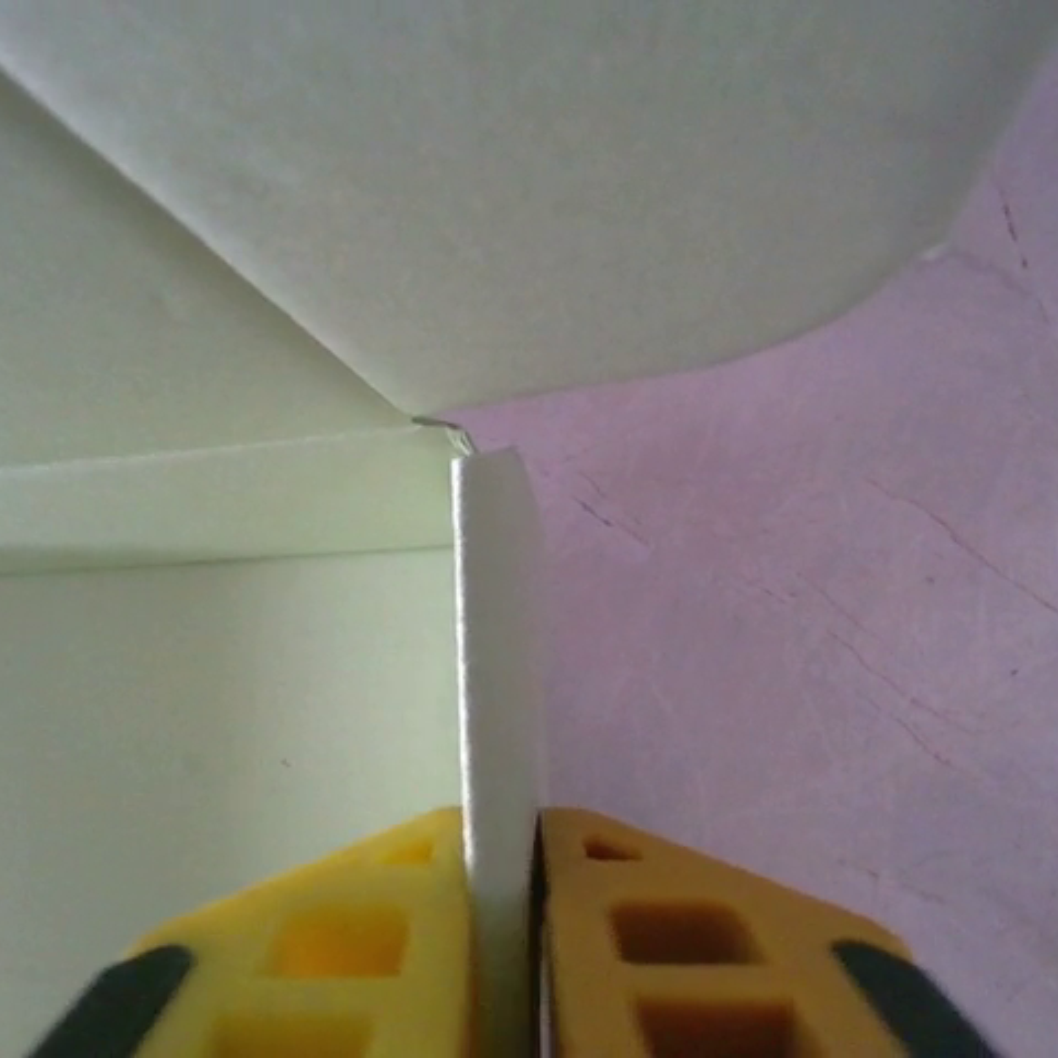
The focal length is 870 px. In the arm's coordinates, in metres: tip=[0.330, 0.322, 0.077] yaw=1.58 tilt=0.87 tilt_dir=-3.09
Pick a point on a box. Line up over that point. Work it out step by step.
Box: at (166, 611)
Where the gripper would land: (510, 858)
Error right in the image ≈ -0.070 m
Error up in the image ≈ 0.050 m
Image right, in the arm's axes = (cos(yaw), sin(yaw)) = (cos(1.58), sin(1.58)) = (-0.009, 1.000)
Image up, in the arm's axes = (-sin(yaw), cos(yaw)) = (-1.000, -0.009)
Move = error right × image right + error up × image up = -0.070 × (-0.009, 1.000) + 0.050 × (-1.000, -0.009) = (-0.049, -0.070) m
New position = tip + move = (0.330, 0.322) + (-0.049, -0.070) = (0.281, 0.252) m
Distance to move = √((-0.049)² + (-0.070)²) = 0.085 m
Already lined up (within 0.02 m)? 0.085 ≥ 0.02, so no
